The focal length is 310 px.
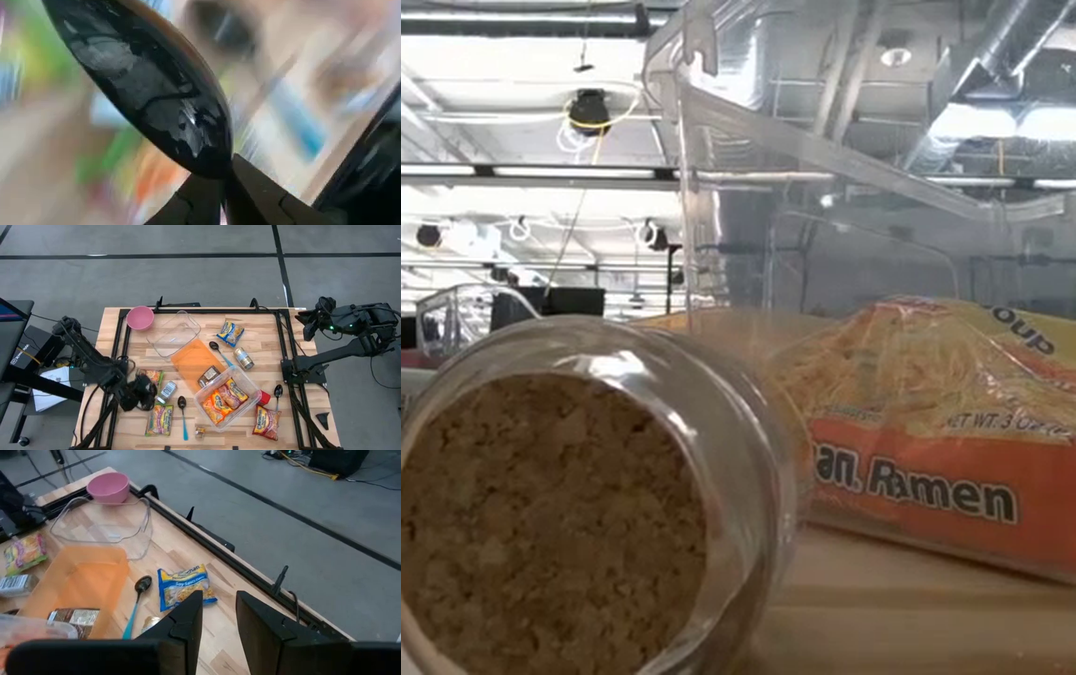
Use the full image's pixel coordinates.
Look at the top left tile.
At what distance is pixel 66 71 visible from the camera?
0.195 m

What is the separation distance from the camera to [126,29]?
77 mm

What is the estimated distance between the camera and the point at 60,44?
0.630 ft

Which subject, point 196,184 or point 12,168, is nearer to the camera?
point 196,184

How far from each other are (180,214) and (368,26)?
0.396m

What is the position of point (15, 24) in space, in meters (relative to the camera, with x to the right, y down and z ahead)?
(-0.109, -0.052, 0.179)

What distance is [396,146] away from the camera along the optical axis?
13.21 inches

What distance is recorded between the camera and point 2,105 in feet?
0.582

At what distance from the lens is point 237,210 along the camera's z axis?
81 millimetres

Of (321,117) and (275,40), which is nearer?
(275,40)

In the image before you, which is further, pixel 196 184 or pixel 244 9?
pixel 244 9

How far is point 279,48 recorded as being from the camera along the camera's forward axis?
11.75 inches

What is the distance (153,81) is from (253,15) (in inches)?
8.69

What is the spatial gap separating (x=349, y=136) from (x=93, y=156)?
0.296 metres

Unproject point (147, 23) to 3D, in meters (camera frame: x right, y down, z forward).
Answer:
(-0.013, -0.022, 0.076)

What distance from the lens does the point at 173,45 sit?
79 millimetres

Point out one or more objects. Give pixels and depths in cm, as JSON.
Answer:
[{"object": "black spoon", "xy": [141, 83], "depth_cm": 8.1}]

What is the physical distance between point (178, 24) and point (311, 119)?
0.589 feet
